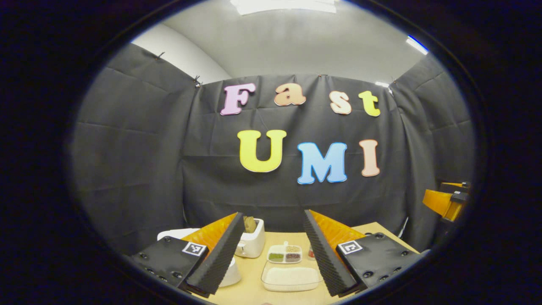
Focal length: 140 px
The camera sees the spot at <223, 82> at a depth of 1.05 metres.
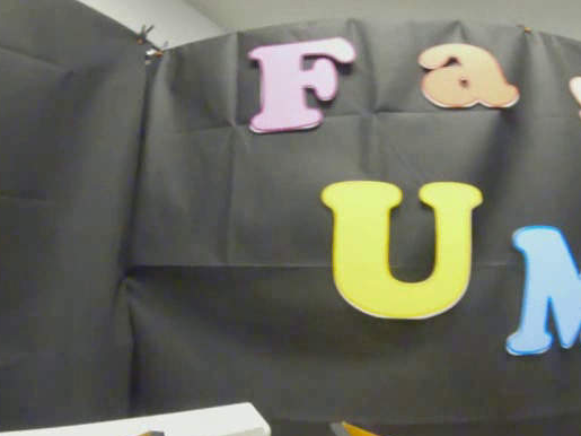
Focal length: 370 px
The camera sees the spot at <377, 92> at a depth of 0.84 metres.
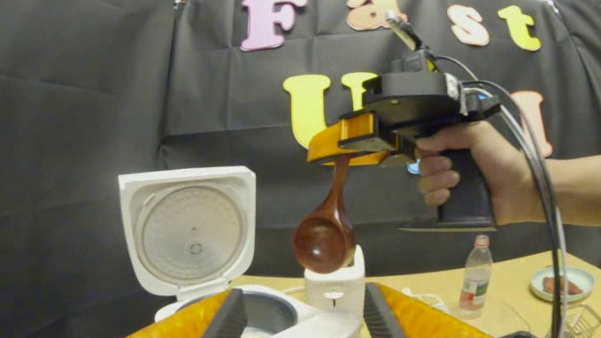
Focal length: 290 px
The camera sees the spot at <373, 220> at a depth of 0.97 metres.
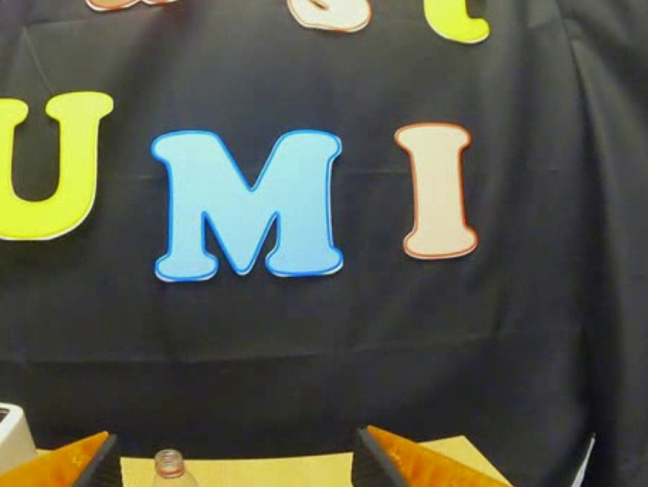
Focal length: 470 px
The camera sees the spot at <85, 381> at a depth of 0.76 metres.
